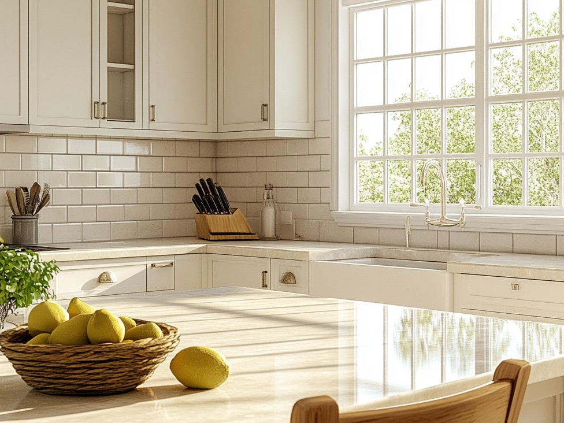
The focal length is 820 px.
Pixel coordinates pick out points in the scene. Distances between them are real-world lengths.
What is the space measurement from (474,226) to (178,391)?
3.08m

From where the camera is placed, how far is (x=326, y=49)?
16.0 ft

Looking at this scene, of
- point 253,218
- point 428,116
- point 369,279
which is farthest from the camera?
point 428,116

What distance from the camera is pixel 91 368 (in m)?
1.27

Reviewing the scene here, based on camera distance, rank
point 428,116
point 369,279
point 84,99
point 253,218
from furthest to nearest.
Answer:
point 428,116 > point 253,218 > point 84,99 > point 369,279

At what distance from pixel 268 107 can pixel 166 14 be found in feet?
2.75

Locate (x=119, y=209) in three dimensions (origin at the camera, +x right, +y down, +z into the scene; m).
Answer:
(-1.01, -0.01, 5.12)

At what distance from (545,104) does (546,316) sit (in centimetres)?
198

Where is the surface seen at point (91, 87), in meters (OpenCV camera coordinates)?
(-1.06, -0.69, 4.55)

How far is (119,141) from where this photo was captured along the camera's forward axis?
200 inches

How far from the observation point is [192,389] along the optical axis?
1355 millimetres

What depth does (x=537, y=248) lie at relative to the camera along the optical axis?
3946mm

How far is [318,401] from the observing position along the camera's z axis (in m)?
0.86

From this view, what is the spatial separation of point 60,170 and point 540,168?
13.5 feet

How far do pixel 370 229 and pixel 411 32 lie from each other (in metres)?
1.14

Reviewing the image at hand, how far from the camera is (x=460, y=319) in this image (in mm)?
2053

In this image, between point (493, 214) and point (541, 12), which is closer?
point (493, 214)

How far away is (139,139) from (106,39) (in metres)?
0.77

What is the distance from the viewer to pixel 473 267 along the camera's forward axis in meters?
3.43

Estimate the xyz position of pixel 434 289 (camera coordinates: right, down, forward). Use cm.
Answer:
(67, 34, 359)

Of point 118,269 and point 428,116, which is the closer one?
point 118,269

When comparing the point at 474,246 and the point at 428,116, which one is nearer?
the point at 474,246

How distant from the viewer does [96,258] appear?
4128 mm
